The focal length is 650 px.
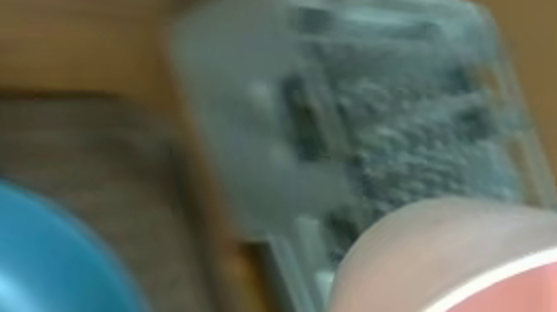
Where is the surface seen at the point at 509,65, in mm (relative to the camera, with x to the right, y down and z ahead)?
(317, -124, 888)

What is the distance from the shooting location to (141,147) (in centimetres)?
42.4

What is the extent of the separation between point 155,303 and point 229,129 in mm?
130

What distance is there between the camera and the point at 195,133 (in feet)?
1.54

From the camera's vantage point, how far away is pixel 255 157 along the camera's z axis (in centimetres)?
44.5

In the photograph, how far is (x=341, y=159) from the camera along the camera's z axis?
415 millimetres

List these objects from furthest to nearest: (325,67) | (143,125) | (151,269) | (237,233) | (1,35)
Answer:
(325,67) > (237,233) > (143,125) > (151,269) > (1,35)

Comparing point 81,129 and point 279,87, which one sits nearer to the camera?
point 81,129

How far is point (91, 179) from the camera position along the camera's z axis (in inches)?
15.11

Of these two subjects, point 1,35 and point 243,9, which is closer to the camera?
point 1,35

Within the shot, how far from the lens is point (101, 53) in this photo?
0.43 metres

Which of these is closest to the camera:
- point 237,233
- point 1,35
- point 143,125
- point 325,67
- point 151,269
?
point 1,35

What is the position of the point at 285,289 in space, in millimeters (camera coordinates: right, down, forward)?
(5, 92, 447)

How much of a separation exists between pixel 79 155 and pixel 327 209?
0.16 m

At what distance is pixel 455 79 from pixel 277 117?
1.373ft

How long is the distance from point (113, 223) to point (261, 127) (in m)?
0.12

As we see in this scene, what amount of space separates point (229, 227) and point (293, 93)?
10.9cm

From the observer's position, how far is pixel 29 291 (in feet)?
1.02

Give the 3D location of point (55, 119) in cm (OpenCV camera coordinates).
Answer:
(-12.6, -2.1, 37.5)

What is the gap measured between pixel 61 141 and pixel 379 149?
345mm

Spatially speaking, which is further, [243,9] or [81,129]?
[243,9]

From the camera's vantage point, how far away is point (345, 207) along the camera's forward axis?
0.41 metres

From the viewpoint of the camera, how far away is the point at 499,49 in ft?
2.93
